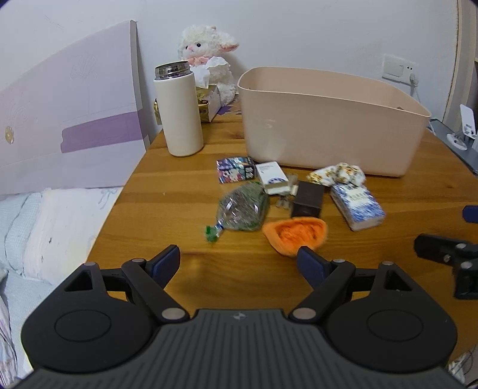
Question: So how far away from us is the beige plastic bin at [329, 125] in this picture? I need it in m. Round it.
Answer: 0.25

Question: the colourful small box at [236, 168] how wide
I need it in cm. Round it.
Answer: 3

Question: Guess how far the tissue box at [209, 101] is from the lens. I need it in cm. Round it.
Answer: 44

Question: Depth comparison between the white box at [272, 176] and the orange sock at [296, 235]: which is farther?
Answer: white box

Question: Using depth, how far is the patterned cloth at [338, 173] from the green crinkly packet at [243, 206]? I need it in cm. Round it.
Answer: 12

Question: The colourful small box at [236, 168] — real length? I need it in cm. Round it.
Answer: 5

